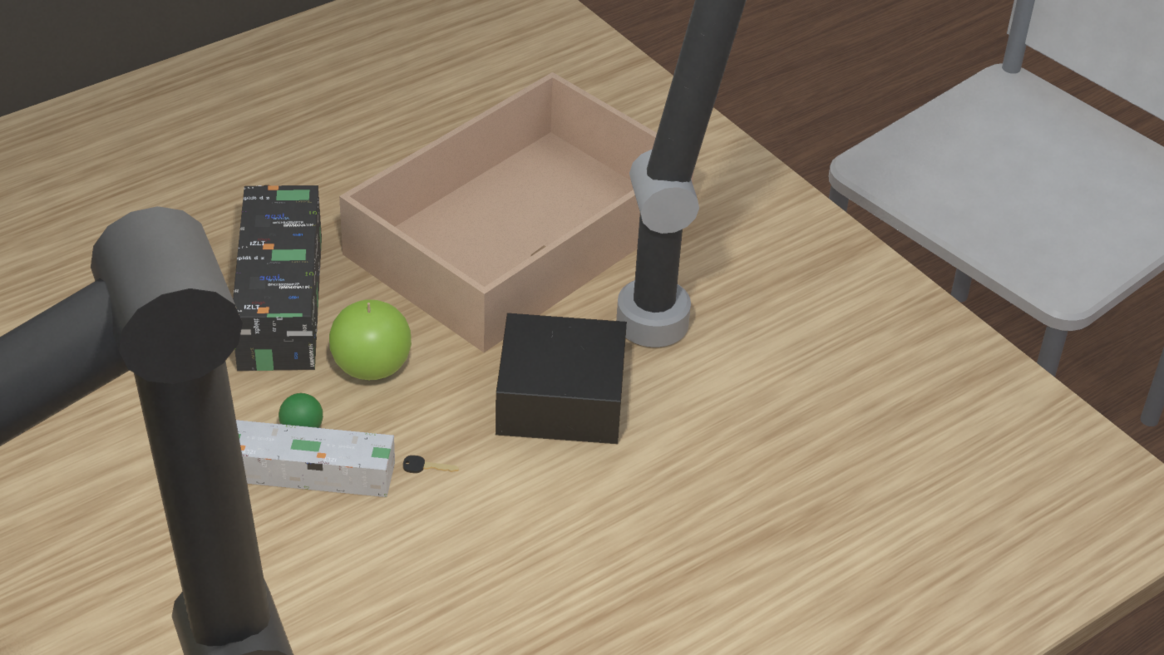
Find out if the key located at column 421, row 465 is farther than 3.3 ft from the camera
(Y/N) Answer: Y
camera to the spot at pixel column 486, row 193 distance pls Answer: 6.6 ft
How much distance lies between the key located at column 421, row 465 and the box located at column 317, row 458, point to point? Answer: 0.3 ft
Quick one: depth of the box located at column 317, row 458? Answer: 5.5 ft
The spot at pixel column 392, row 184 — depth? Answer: 6.3 ft
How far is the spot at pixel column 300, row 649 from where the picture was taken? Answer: 5.2 ft
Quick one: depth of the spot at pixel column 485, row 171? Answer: 6.7 ft
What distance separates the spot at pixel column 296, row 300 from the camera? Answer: 5.9 ft
